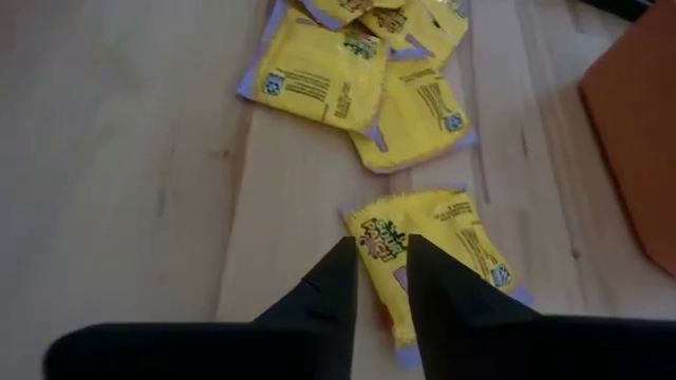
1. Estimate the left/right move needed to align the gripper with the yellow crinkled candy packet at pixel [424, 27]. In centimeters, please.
4.8cm to the right, roughly.
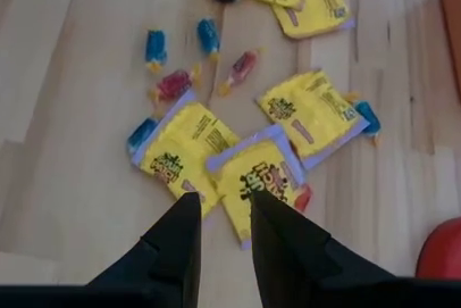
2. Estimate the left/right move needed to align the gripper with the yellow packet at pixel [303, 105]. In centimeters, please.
9.8cm to the right, roughly.
